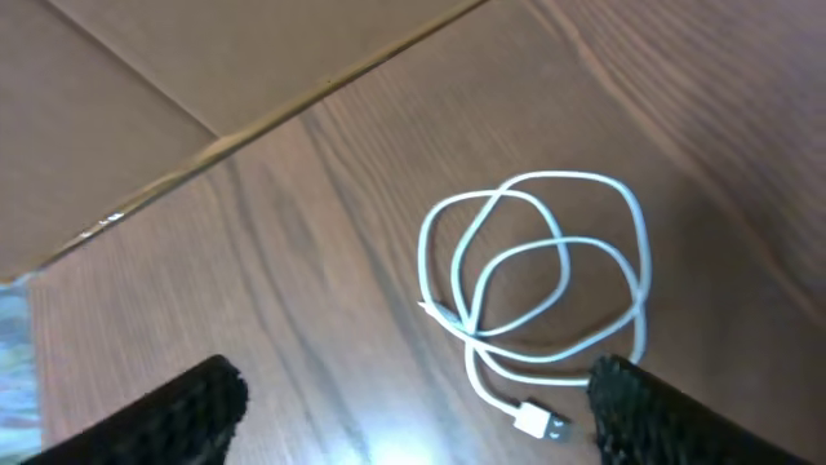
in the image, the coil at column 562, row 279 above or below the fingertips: above
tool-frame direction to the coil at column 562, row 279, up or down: down
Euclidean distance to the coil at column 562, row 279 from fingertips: 171 mm
